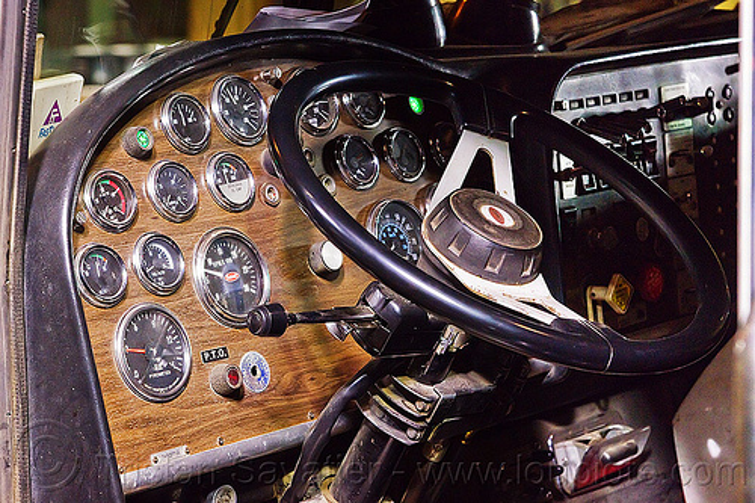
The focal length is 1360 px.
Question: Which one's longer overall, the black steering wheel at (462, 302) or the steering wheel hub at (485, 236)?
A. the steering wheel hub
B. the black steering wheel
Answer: B. the black steering wheel

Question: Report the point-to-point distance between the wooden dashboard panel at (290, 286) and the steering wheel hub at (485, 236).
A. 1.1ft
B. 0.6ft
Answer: A. 1.1ft

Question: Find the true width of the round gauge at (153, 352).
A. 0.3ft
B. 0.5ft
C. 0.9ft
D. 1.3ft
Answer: A. 0.3ft

